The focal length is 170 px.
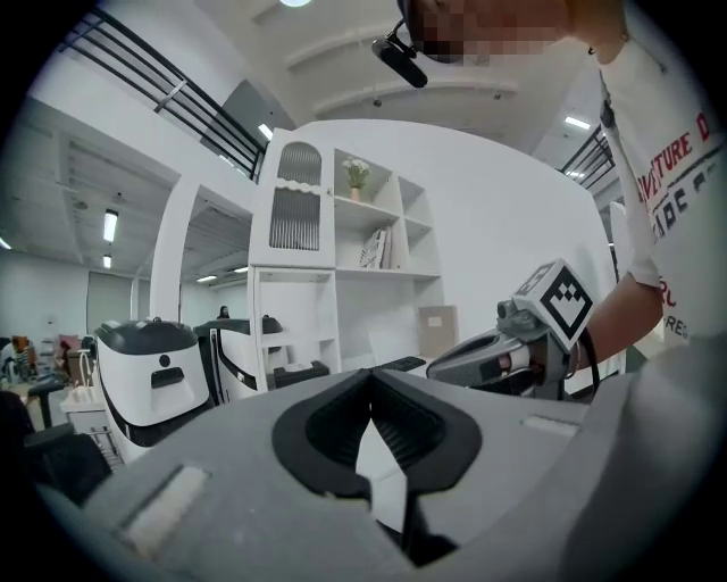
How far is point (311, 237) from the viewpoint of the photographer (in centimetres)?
60.7

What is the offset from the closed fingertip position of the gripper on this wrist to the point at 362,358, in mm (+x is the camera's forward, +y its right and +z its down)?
(807, -26, 335)

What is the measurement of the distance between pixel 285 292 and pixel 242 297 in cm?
456.9

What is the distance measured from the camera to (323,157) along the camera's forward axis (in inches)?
26.26

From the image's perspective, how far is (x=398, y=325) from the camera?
3.713 ft

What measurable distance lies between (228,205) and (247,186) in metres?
0.351

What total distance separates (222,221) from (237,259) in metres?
1.845

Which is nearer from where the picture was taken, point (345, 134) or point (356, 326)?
point (356, 326)

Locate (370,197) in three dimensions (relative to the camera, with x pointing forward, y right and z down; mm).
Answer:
(1109, 33, -645)

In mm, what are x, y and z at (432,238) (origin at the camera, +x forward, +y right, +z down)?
(1074, 441, -343)

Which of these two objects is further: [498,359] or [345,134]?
[345,134]

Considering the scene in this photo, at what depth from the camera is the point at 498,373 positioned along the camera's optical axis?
0.136 m

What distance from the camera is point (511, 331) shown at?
0.150 meters

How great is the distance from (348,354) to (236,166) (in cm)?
281.9

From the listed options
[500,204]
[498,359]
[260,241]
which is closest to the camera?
[498,359]

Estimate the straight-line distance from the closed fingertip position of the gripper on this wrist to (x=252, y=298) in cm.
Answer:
53.3

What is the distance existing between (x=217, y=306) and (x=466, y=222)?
22.888 ft

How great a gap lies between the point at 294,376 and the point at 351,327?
49.2cm

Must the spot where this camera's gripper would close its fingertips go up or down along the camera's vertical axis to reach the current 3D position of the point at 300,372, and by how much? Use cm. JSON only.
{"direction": "down", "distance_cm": 27.6}

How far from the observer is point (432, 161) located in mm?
1158

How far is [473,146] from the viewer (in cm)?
101.1

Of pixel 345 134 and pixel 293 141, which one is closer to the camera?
pixel 293 141

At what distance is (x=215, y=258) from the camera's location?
3.492 metres

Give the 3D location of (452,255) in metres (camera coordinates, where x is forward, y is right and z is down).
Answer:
(0.988, 0.538, -0.213)

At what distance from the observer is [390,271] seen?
80.1cm

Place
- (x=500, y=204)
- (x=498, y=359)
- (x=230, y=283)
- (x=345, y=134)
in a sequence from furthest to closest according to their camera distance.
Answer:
(x=230, y=283) > (x=345, y=134) > (x=500, y=204) > (x=498, y=359)

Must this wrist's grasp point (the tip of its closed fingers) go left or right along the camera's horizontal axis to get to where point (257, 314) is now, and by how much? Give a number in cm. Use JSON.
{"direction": "left", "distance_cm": 35.6}
